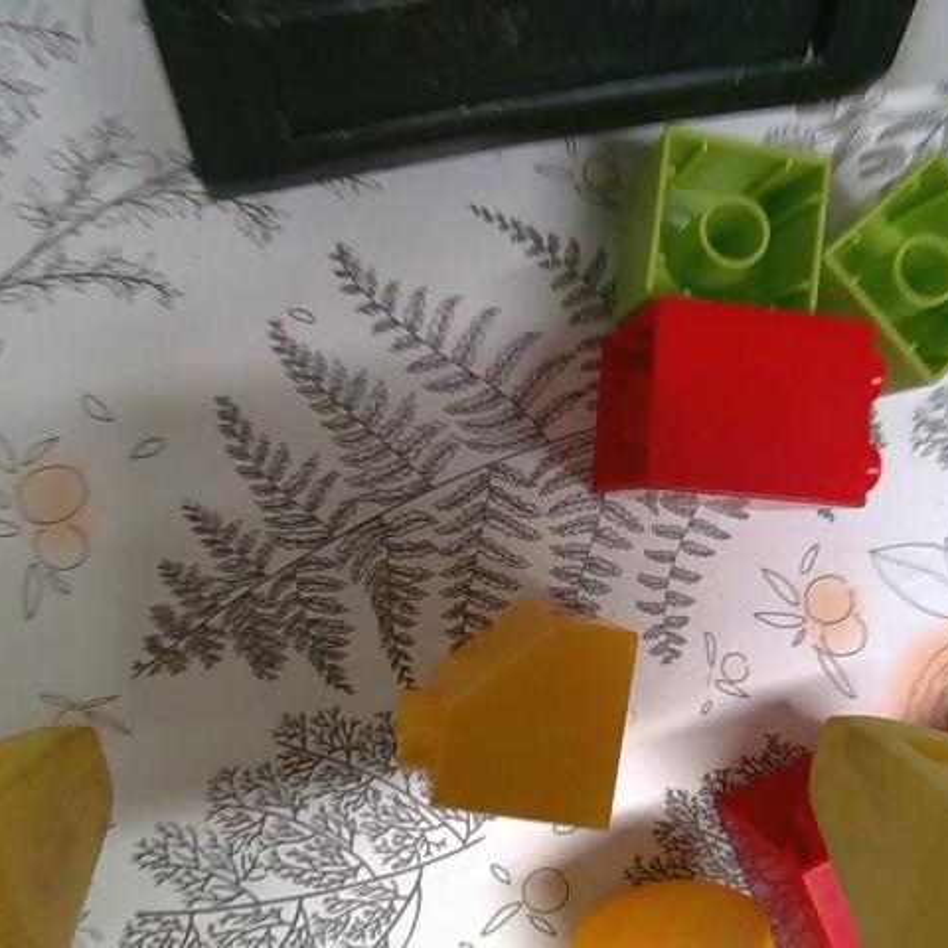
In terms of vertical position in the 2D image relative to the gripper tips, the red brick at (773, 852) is further down.
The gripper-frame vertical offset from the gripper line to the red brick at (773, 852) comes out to 46 mm down.
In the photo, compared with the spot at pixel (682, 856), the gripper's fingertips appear higher.
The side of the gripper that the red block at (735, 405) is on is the right.
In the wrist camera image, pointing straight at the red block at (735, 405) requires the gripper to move up.
